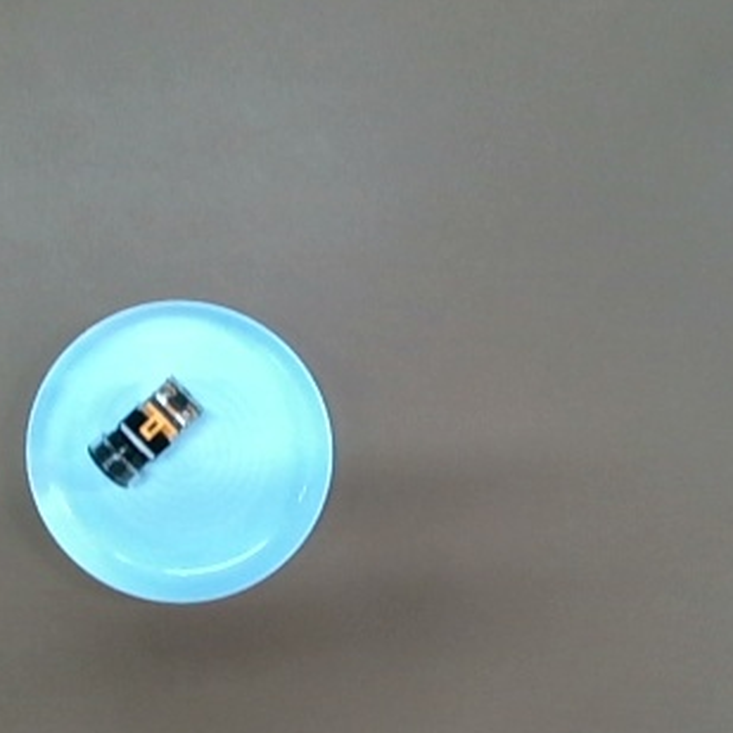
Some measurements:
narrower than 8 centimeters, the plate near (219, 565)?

no

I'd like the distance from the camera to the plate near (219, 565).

Its depth is about 585 millimeters.

